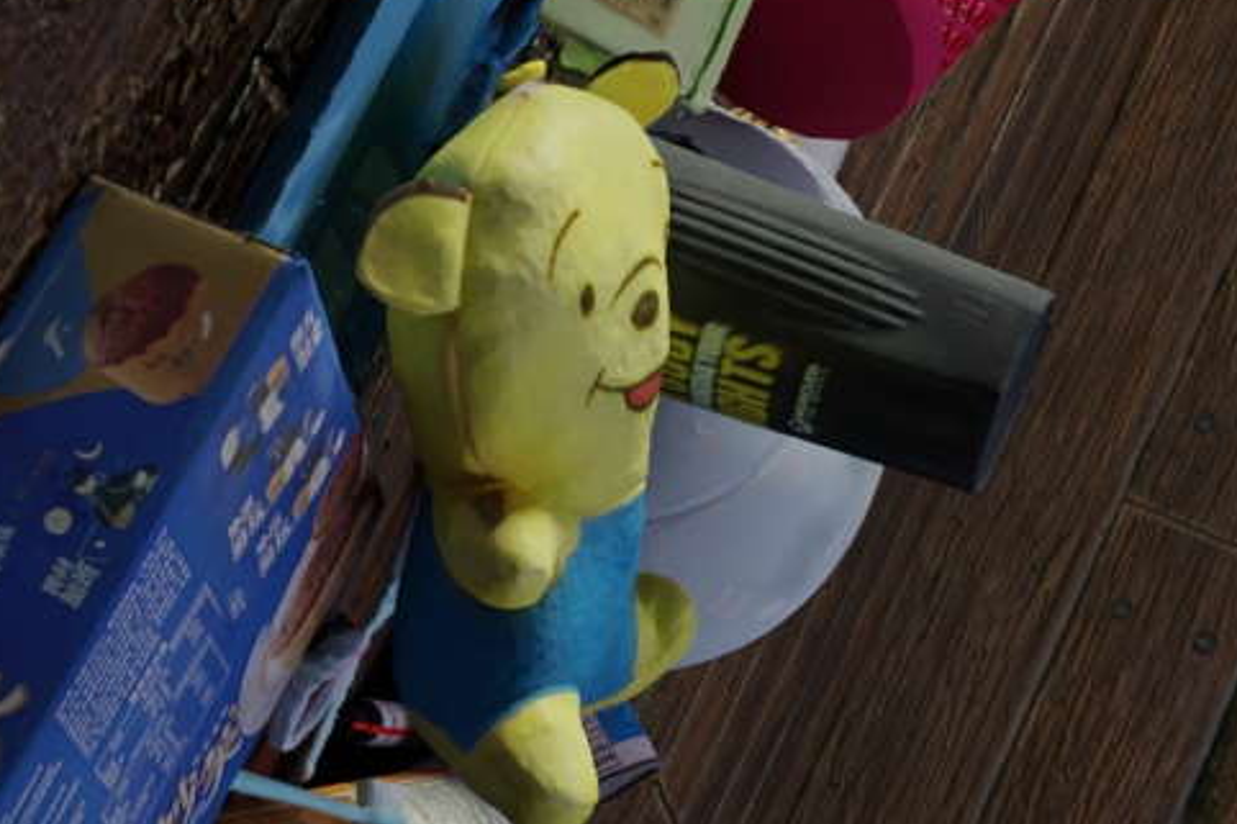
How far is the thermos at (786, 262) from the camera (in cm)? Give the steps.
Edge pixels: (590, 87), (1036, 366)
Real size across the view ~ 18.0 cm
Size in the image = sqrt((1036 - 590)**2 + (366 - 87)**2) = 526 px
Focal length ~ 2350 px
Depth = focal length * real size / size in the image = 2350 * 18.0 / 526 = 80.4 cm
